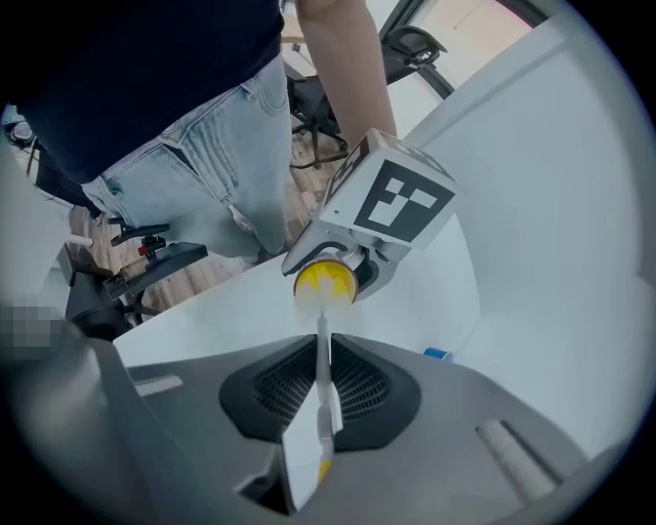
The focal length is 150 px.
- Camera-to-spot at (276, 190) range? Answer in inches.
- approx. 13.4 inches
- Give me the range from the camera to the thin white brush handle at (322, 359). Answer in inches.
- approx. 4.0 inches
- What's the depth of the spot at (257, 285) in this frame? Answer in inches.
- approx. 12.0 inches
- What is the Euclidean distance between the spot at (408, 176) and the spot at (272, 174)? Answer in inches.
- approx. 11.0 inches
